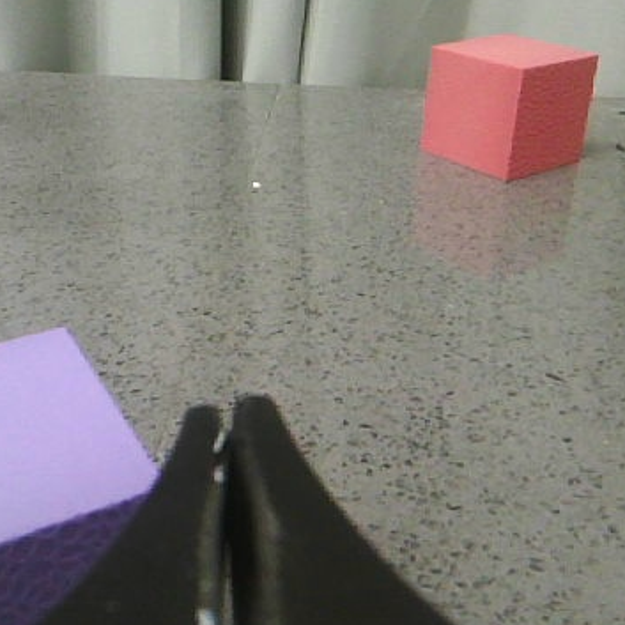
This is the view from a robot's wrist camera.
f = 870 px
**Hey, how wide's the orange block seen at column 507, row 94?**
About 3.3 inches

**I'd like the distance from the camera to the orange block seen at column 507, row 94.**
About 17.4 inches

